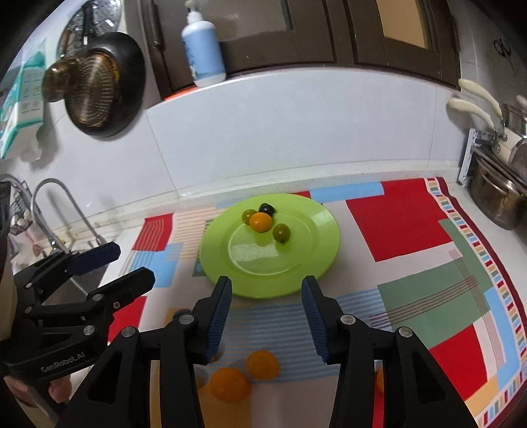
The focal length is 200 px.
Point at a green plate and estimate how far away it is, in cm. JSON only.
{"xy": [316, 263], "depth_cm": 26.3}
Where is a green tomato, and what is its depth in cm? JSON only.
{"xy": [280, 233], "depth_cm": 30.1}
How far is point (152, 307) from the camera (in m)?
0.261
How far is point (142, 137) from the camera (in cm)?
31.5
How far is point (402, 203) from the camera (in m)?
0.335
